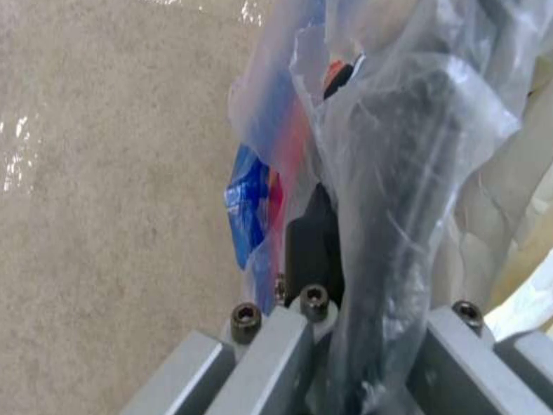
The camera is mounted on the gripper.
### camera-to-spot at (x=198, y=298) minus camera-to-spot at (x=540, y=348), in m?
0.330

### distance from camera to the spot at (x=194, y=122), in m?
0.424

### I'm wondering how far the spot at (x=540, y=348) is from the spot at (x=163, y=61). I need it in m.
0.433

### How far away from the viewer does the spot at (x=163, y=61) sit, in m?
0.427

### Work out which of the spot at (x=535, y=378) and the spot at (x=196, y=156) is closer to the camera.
spot at (x=535, y=378)

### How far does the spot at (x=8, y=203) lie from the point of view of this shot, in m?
0.393

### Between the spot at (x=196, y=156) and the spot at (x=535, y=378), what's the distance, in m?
0.388

